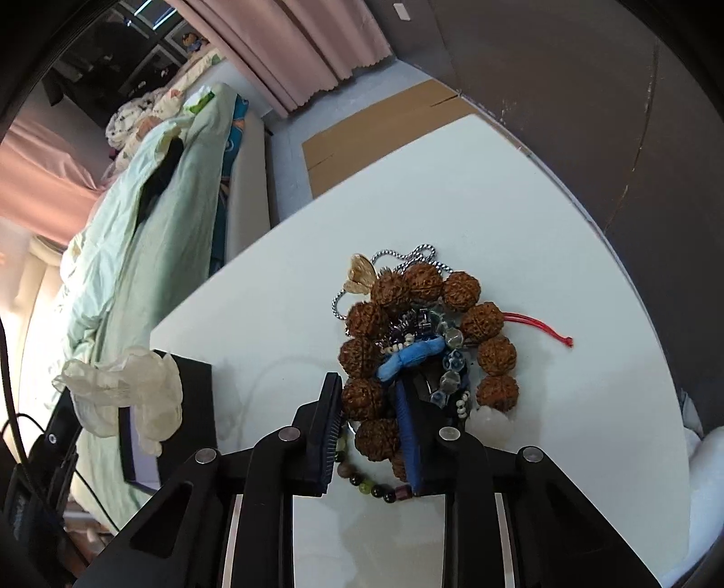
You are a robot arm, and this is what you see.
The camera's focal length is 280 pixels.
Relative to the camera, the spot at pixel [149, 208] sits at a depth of 51.0 cm.
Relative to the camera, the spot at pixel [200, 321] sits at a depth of 23.9 cm.
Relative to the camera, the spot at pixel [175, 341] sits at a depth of 25.2 cm.
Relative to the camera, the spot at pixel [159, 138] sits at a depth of 46.6 cm.
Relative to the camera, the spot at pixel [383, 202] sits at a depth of 18.1 cm.
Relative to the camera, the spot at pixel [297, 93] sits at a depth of 108.8 cm.
